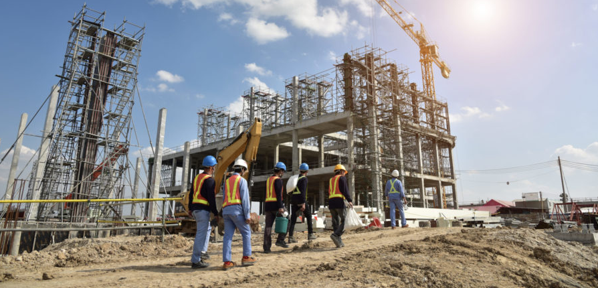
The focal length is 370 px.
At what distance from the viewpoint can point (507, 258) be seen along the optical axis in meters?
6.57

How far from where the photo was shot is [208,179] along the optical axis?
230 inches

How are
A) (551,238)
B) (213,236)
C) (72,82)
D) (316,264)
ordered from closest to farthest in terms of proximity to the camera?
(316,264)
(551,238)
(213,236)
(72,82)

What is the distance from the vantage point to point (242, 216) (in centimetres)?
557

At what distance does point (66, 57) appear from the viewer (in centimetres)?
2284

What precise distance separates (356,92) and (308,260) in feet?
83.0

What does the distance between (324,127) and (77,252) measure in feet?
81.4

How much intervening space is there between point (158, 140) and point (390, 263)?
1787 cm

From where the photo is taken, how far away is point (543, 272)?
6.31 metres

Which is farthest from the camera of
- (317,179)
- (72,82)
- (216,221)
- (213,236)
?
(317,179)

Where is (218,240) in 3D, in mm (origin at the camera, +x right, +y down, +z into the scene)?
(-2315, 2760, 10706)

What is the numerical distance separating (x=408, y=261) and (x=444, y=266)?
513 mm

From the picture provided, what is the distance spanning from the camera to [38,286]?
4811 mm

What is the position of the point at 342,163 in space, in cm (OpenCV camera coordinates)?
(443, 196, 3819)

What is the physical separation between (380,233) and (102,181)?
740 inches

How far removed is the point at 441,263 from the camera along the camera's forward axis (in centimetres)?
562

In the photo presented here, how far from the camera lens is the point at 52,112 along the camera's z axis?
2067cm

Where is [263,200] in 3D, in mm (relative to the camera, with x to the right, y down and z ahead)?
(-4586, 7398, 48726)

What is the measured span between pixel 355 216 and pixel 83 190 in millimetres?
19274

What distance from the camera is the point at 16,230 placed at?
276 inches

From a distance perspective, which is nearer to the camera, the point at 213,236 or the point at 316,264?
the point at 316,264

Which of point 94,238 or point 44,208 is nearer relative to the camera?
point 94,238

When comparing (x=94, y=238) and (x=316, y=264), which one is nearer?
(x=316, y=264)
